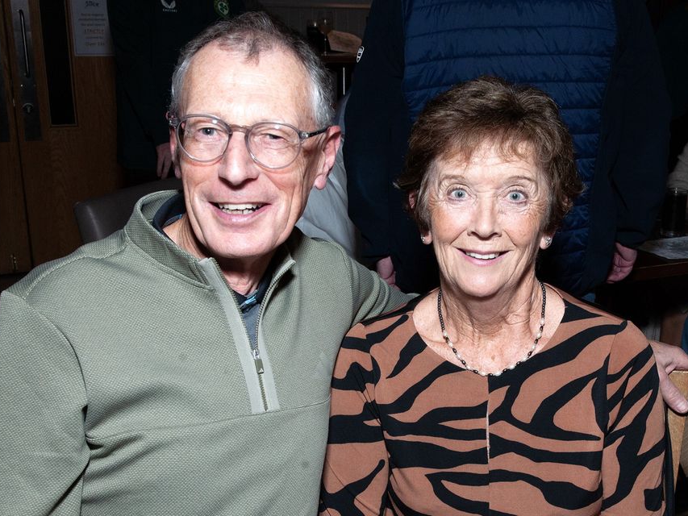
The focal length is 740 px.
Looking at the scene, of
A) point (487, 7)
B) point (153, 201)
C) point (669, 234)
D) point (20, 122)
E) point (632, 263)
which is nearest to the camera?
point (153, 201)

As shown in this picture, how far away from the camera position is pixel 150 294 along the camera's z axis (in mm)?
1164

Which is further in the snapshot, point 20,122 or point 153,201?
point 20,122

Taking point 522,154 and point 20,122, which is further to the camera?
point 20,122

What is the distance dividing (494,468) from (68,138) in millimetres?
4373

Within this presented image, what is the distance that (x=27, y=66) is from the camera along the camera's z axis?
475 cm

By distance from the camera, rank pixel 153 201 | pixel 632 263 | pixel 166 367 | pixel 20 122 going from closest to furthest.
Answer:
pixel 166 367, pixel 153 201, pixel 632 263, pixel 20 122

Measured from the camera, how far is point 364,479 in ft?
4.71

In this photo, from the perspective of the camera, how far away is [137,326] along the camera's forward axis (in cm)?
114

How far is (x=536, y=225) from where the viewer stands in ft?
4.55

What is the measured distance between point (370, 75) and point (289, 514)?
130 centimetres

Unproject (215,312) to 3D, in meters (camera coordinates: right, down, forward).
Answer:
(-0.21, 0.09, 1.21)

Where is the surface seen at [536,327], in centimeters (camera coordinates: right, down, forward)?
(38, 14, 147)

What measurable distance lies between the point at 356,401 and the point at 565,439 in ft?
1.30

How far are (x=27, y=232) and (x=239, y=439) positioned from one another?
4387 mm

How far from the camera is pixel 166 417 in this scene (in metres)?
1.16

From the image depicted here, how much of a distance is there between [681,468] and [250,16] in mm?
1671

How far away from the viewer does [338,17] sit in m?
5.61

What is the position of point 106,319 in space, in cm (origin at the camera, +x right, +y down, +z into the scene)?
(-36, 9, 112)

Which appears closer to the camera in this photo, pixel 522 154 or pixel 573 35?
pixel 522 154

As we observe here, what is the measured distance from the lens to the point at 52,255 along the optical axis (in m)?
5.17

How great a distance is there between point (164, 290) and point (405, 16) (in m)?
1.13

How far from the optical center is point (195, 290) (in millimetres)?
1200
